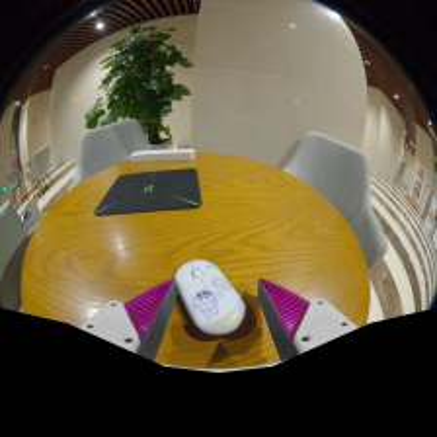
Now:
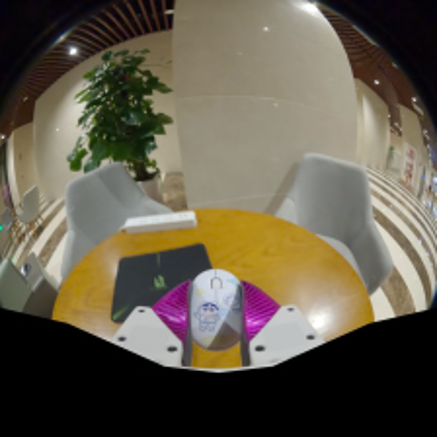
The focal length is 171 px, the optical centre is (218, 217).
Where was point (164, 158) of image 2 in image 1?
[178, 131]
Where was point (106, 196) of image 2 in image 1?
[117, 147]
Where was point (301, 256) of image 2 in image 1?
[285, 190]
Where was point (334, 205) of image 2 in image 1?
[333, 184]
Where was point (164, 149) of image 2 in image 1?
[179, 122]
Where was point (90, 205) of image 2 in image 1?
[101, 154]
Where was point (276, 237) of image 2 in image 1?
[264, 174]
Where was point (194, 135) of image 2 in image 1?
[206, 99]
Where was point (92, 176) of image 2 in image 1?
[108, 129]
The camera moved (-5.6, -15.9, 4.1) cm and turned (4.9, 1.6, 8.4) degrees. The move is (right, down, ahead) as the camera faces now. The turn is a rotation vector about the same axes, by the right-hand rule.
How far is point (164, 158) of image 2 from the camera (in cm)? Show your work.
Same point in image 1: (178, 131)
Lens distortion: too large to triangulate
Depth ≈ 345.2 cm
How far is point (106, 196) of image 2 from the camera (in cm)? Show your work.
Same point in image 1: (117, 147)
Lens distortion: too large to triangulate
Depth ≈ 93.8 cm
